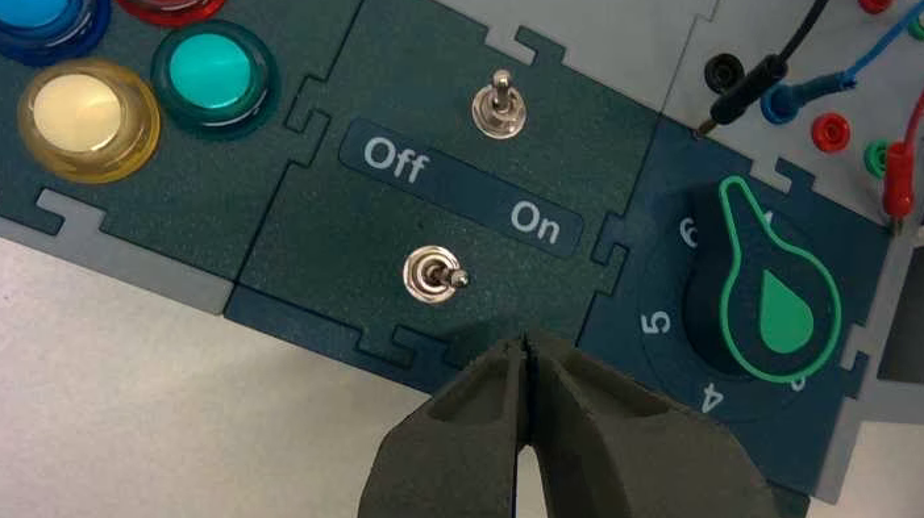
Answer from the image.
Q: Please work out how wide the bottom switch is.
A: 1.7 cm
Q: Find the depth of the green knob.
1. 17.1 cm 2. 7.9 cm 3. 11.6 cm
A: 1
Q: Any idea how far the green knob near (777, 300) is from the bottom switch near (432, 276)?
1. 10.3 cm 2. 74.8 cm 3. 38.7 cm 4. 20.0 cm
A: 1
